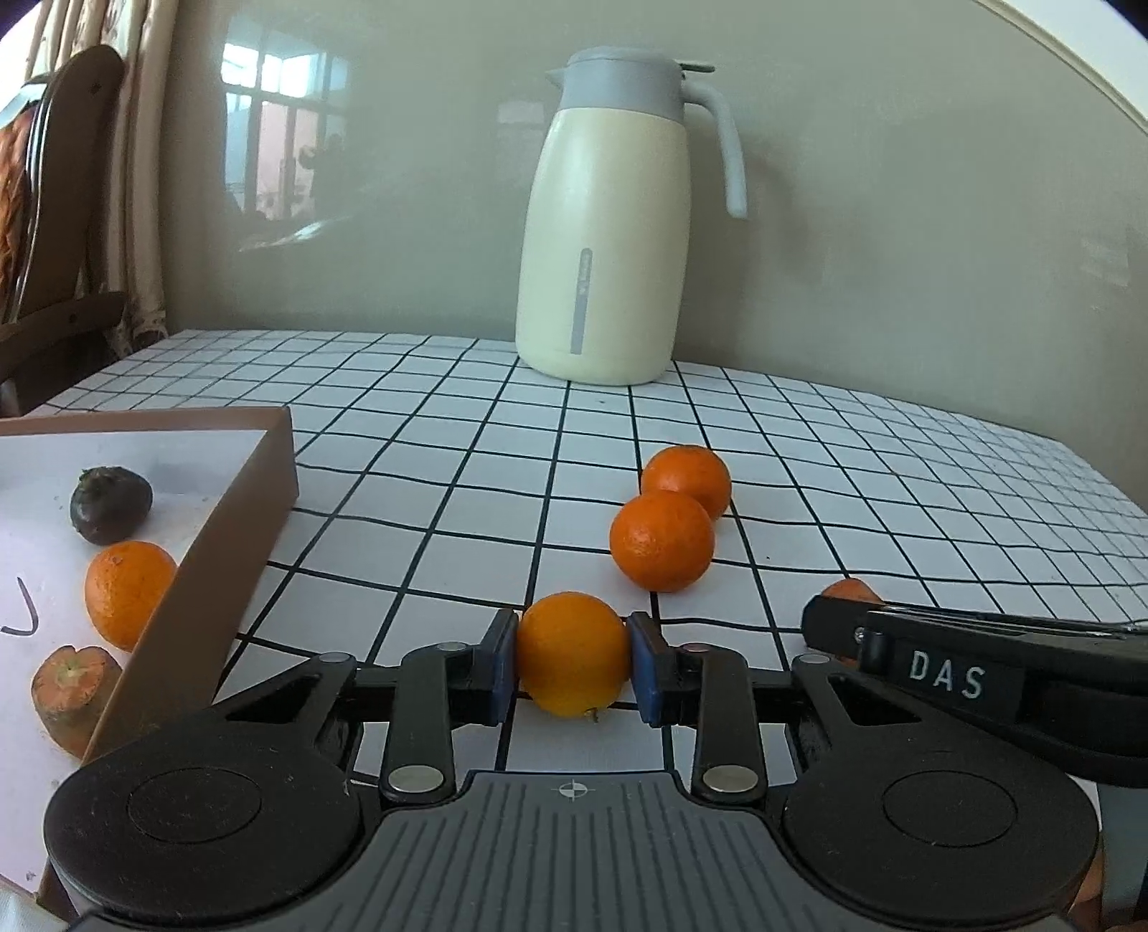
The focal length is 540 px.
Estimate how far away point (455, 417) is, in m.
0.334
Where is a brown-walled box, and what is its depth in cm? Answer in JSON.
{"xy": [173, 668], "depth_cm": 10.9}
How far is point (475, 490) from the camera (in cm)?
26.2
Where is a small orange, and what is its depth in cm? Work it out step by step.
Pixel: (659, 535)
Endpoints: (609, 541), (714, 541)
Span in pixels = 714 − 609 = 105 px
Physical span ≈ 4.0 cm
Distance from the camera = focal length × physical span ÷ span in pixels = 540 × 4.0 ÷ 105 = 20.6 cm
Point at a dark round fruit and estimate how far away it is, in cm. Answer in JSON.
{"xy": [117, 509], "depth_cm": 17.3}
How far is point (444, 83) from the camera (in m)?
0.407
